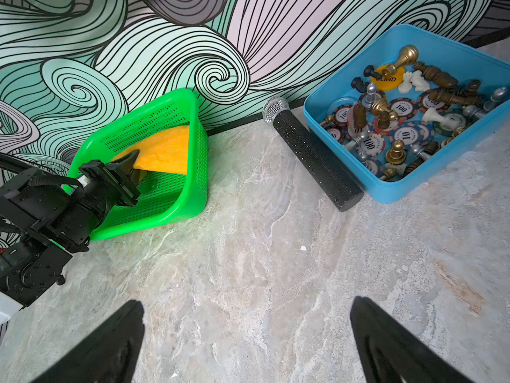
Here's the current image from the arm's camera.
To center on the black microphone, the arm must translate right.
Relative to the end effector, the blue box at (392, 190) falls on the right.
The forward offset of the blue box from the gripper's fingertips along the approach axis is 0.164m.
